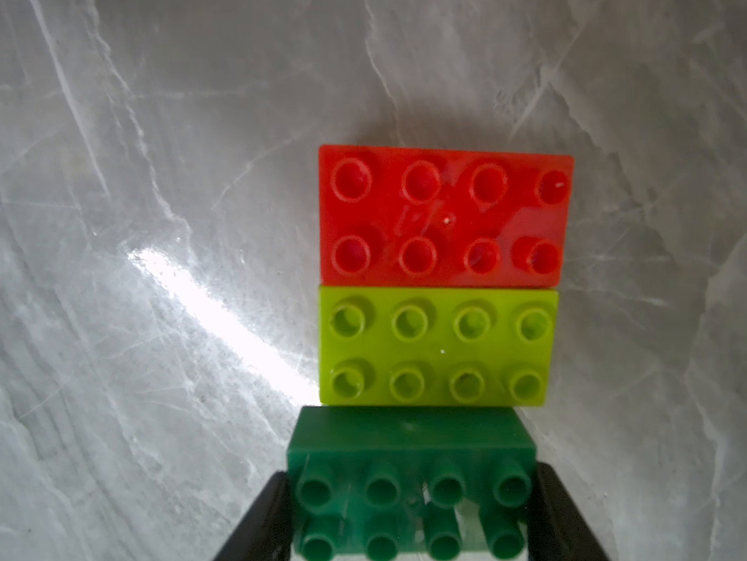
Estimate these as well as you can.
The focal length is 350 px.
Q: what is distance of the lime brick at (413, 346) to the camera
a) 0.094 metres
b) 0.060 metres
A: a
Q: Teleop here, how wide is the lime brick at (413, 346) so I can set the jaws?
a) 0.010 metres
b) 0.054 metres
c) 0.031 metres
d) 0.017 metres
A: c
Q: Guess the length of the lime brick at (413, 346).
a) 0.130 metres
b) 0.029 metres
c) 0.275 metres
d) 0.062 metres
A: d
Q: Measure the dark green lego brick at (403, 479) to the lime brick at (413, 346), straight line.
a) 0.031 metres
b) 0.017 metres
A: a
